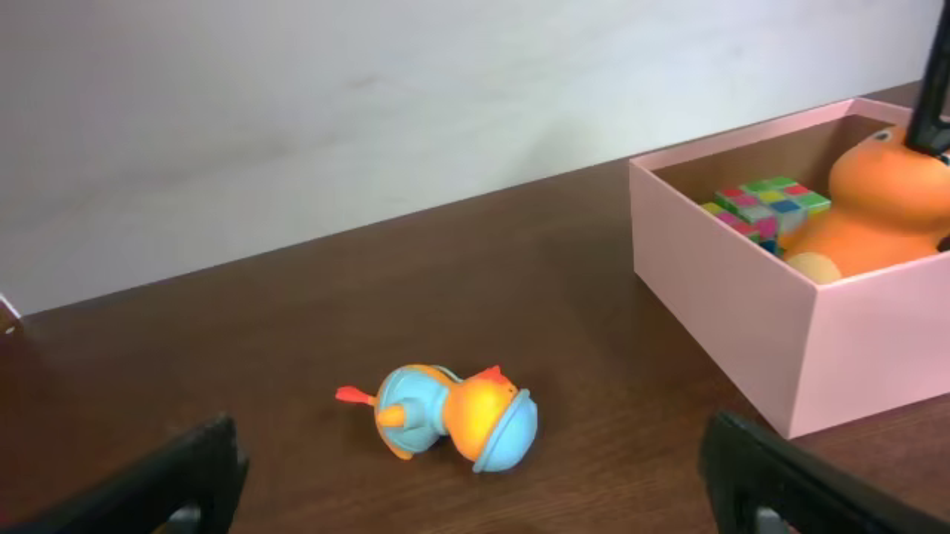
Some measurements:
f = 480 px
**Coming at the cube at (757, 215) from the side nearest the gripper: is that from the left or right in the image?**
left

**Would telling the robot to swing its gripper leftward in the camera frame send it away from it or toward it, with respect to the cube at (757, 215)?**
away from it

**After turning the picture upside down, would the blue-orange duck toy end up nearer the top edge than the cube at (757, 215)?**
yes

